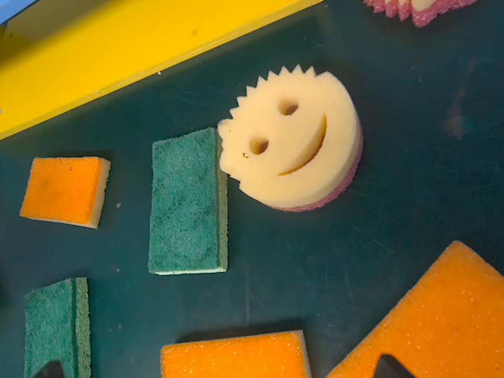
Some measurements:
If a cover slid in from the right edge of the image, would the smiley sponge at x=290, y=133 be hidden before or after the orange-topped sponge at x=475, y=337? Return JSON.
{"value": "after"}
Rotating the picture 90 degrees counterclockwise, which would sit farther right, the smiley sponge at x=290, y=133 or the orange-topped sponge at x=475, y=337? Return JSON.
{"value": "the orange-topped sponge"}
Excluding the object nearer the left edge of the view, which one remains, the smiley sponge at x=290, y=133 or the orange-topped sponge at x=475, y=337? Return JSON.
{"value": "the orange-topped sponge"}
